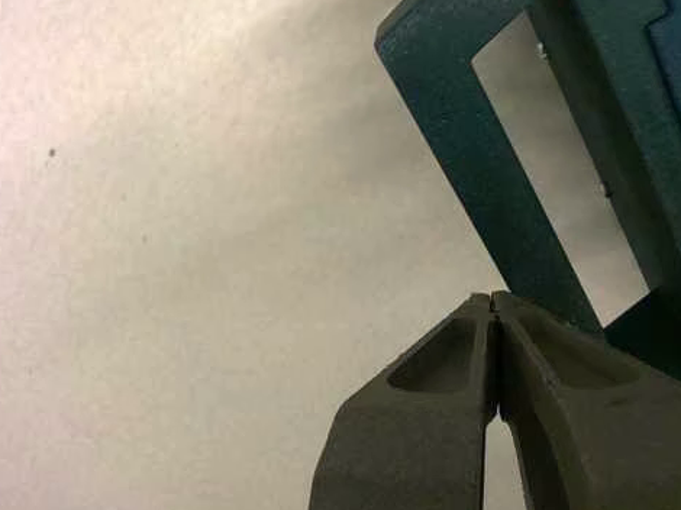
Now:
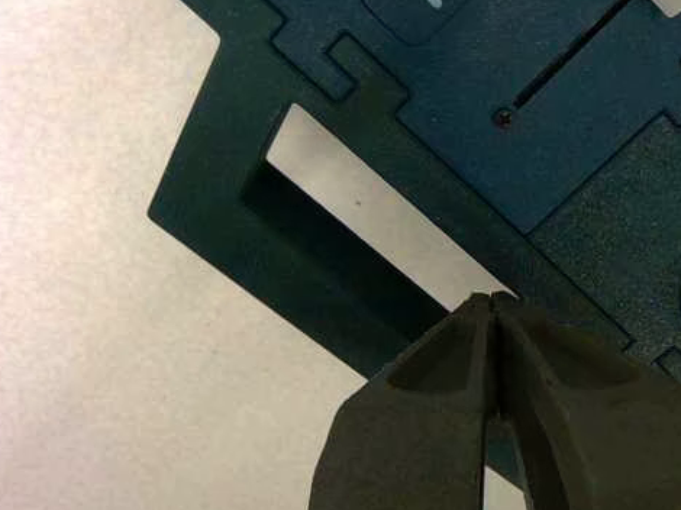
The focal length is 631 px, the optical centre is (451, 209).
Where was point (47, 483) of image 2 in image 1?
[253, 236]
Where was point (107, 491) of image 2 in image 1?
[309, 265]
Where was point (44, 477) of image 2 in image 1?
[254, 228]
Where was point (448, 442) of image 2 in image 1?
on the gripper
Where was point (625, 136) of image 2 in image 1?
moved
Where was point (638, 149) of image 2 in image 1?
moved
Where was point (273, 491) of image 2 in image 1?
hidden
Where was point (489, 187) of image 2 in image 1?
moved
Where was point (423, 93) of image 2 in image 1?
moved
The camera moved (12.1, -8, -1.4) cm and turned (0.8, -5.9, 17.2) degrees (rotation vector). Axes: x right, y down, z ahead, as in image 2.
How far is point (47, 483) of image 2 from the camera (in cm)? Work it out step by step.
Match in image 1: (253, 236)
Lens distortion: small
Without the rotation = (253, 236) rotated by (-0.8, 5.9, -17.2) degrees = (339, 290)
Shift in x = 339 − 47 = 292 px
Pixels from centre = 339 − 451 = -112 px
Depth = (focal length × move right − pixels from centre × move ahead) ÷ shift = (631 × 12.1 − (-112) × (-1.4)) ÷ 292 = (7635.1 − 156.8) ÷ 292 = 7478.3 ÷ 292 = 25.6 cm
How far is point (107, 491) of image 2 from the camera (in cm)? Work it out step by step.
Match in image 1: (309, 265)
Lens distortion: small
Without the rotation = (309, 265) rotated by (-0.8, 5.9, -17.2) degrees = (399, 302)
Shift in x = 399 − 107 = 292 px
Pixels from centre = 399 − 451 = -52 px
Depth = (focal length × move right − pixels from centre × move ahead) ÷ shift = (631 × 12.1 − (-52) × (-1.4)) ÷ 292 = (7635.1 − 72.8) ÷ 292 = 7562.3 ÷ 292 = 25.9 cm
